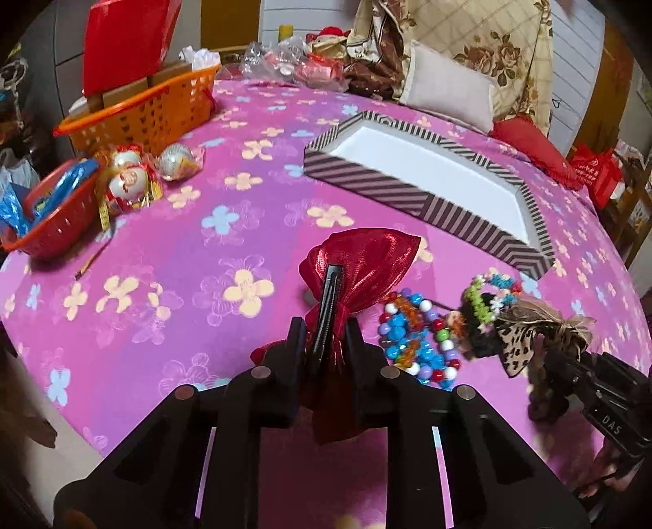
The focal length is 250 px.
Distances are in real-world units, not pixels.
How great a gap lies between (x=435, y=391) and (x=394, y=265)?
6.7 centimetres

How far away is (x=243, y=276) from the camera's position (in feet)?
0.63

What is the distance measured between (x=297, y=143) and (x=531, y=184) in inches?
21.94

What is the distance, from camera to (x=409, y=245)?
4.96 inches

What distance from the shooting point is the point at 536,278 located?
8.82 inches

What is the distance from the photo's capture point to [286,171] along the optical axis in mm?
295

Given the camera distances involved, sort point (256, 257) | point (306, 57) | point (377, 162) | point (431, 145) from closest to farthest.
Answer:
point (256, 257) < point (377, 162) < point (431, 145) < point (306, 57)

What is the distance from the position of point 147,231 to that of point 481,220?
0.34 meters

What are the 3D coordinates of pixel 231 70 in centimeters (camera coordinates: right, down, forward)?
(-33.9, -73.2, 68.1)

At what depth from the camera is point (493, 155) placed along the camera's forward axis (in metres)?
0.48

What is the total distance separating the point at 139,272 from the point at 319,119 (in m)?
0.42

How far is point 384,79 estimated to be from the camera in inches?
27.53

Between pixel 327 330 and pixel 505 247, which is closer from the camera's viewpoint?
pixel 327 330

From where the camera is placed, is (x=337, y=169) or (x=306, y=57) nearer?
(x=337, y=169)

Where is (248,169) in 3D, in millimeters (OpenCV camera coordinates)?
(-93, -123, 292)

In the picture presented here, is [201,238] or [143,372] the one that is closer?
[143,372]

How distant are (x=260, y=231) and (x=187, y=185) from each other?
5.18 inches

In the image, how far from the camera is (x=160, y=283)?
0.585 ft

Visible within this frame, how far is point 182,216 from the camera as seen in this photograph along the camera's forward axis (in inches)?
9.05

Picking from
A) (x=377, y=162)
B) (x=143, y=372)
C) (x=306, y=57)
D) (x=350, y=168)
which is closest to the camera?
(x=143, y=372)

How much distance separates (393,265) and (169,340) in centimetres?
15.8

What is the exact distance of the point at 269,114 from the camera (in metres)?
0.43

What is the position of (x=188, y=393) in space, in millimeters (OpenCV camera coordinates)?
(-43, 41, 64)
